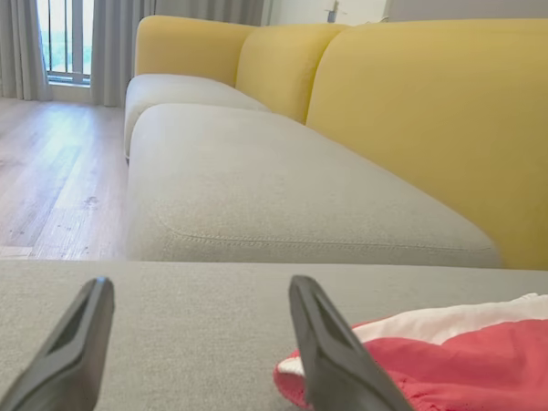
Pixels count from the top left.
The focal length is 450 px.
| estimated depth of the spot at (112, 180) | 180 cm |
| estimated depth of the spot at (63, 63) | 345 cm |
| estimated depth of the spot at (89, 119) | 287 cm |
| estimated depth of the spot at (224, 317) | 32 cm |
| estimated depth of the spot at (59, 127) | 254 cm |
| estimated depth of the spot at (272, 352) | 28 cm |
